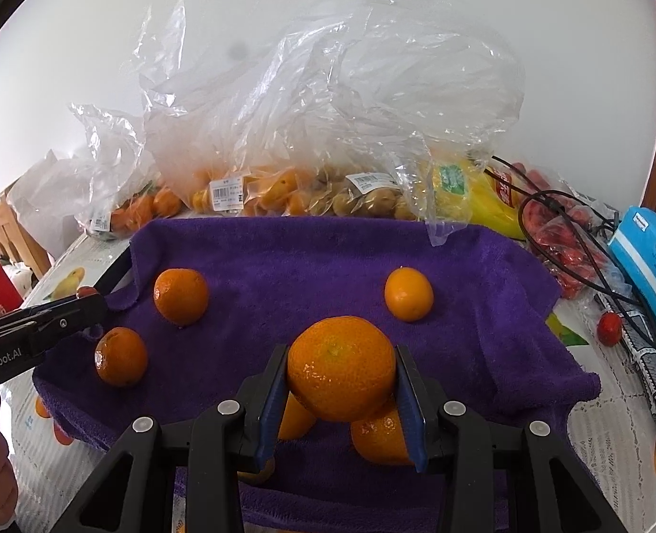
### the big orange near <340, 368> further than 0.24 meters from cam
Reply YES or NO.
NO.

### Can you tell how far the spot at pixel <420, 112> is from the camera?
20.1 centimeters.

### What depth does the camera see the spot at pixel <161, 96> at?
13.7 centimeters.

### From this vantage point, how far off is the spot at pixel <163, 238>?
26.7 centimeters.

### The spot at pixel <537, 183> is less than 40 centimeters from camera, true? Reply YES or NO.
YES.

